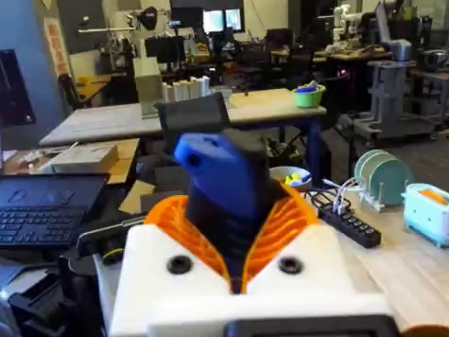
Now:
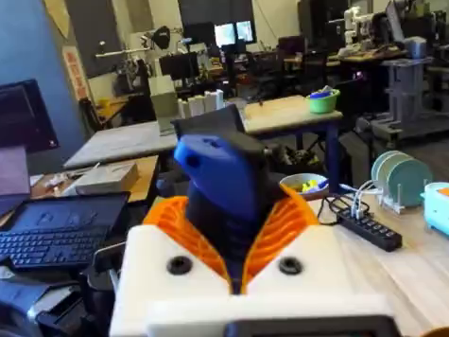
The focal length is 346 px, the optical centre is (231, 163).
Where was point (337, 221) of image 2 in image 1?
[319, 216]
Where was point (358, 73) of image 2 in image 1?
[343, 71]
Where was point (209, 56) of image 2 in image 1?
[196, 41]
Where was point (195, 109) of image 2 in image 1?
[179, 94]
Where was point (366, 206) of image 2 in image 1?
[347, 203]
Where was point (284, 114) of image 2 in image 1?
[270, 106]
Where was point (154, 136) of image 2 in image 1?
[136, 119]
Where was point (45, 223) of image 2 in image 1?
[18, 201]
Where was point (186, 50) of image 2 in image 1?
[173, 33]
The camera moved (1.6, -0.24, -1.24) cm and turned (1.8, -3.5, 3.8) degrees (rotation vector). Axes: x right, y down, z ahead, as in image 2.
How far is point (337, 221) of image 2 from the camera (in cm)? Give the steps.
Same point in image 1: (319, 216)
Lens distortion: small
Without the rotation = (319, 216) rotated by (-1.8, 3.5, -3.8) degrees = (346, 221)
Disparity in x = 346 − 337 = 9 px, too small to triangulate
Estimated depth ≈ 81.3 cm
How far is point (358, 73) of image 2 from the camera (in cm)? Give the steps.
Same point in image 1: (343, 71)
Lens distortion: small
Without the rotation = (343, 71) rotated by (-1.8, 3.5, -3.8) degrees = (360, 73)
Disparity in x = 360 − 358 = 2 px, too small to triangulate
Estimated depth ≈ 403.5 cm
